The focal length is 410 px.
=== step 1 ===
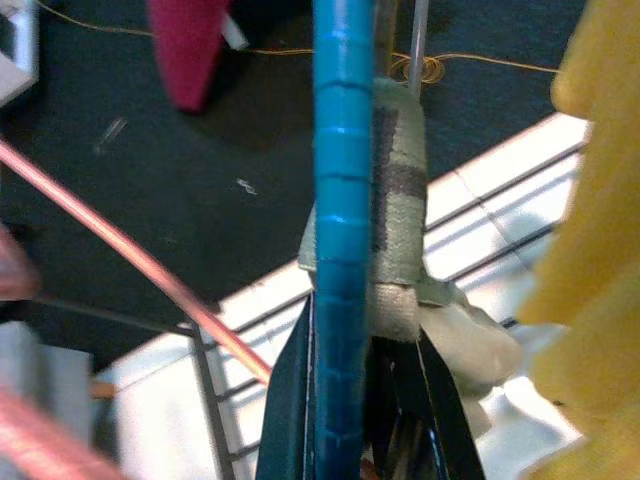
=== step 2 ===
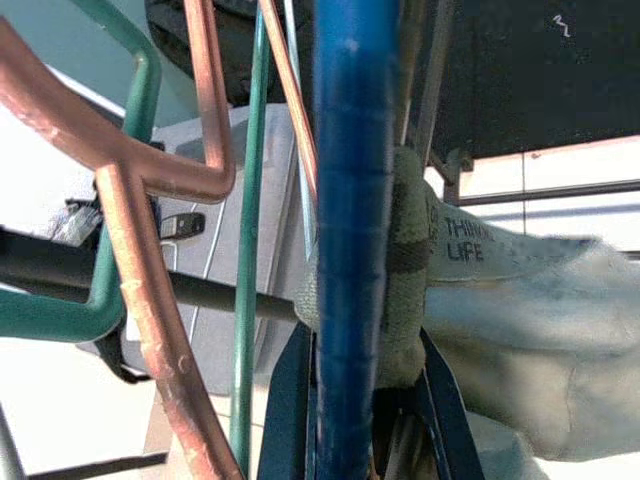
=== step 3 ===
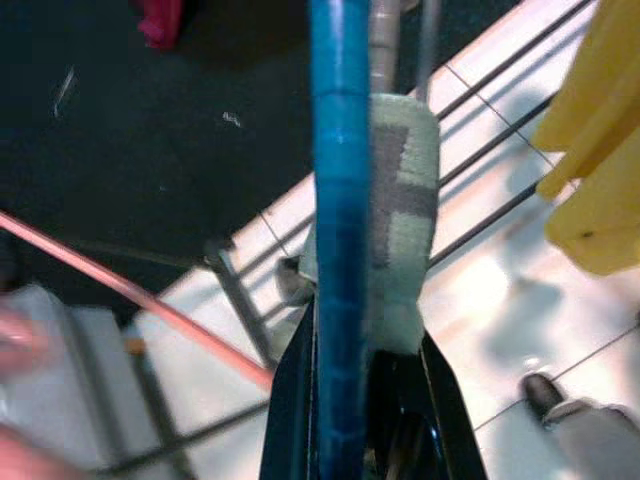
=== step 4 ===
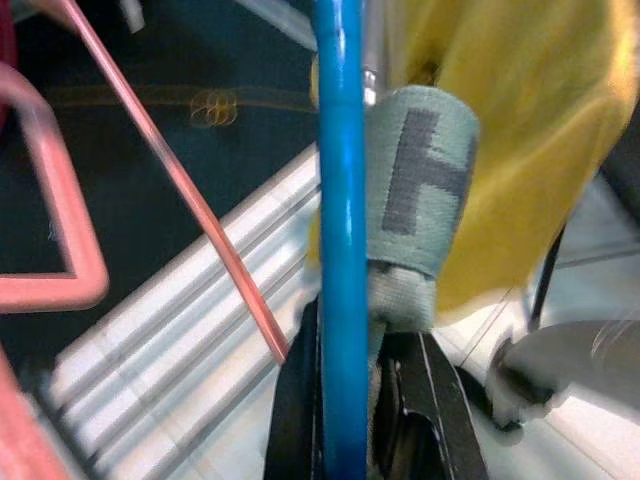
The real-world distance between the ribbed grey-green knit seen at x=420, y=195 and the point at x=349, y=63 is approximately 2.6 cm.
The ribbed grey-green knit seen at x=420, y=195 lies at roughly 7.3 cm from the camera.
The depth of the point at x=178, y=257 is 88.1 cm.
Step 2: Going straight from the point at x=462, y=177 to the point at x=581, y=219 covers 23.0 cm.
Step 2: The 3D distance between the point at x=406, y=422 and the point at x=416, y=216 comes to 4.0 cm.
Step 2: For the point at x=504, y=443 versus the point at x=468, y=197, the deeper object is the point at x=468, y=197.
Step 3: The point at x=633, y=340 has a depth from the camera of 72.1 cm.
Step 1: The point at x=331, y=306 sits 6.2 cm from the camera.
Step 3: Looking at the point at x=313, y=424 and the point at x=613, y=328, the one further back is the point at x=613, y=328.
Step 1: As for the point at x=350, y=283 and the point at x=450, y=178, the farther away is the point at x=450, y=178.
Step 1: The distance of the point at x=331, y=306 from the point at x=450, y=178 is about 84.0 cm.
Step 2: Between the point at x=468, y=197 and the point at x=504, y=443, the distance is 75.0 cm.
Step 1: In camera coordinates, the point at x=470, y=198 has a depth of 81.2 cm.
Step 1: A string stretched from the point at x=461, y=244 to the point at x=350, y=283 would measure 78.3 cm.
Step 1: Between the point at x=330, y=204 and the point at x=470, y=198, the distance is 81.2 cm.
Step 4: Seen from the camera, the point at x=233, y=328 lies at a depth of 82.3 cm.
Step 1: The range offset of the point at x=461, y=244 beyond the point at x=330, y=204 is 73.4 cm.
